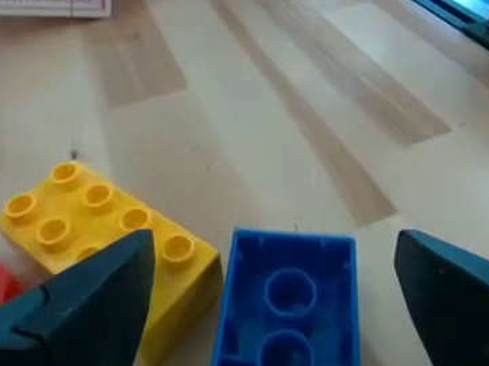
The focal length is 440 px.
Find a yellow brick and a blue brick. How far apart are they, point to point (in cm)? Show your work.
Yellow brick: pixel (64, 219), depth ≈ 11.8 cm
Blue brick: pixel (285, 353), depth ≈ 10.0 cm
Gap in the image plane ≈ 6.5 cm
Depth gap = 11.8 - 10.0 = 1.8 cm
Total distance = √(gap in the image plane² + depth gap²) = √(6.5² + 1.8²) = 6.7 cm
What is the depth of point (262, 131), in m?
0.18
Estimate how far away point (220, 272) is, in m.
0.12
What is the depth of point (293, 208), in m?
0.15
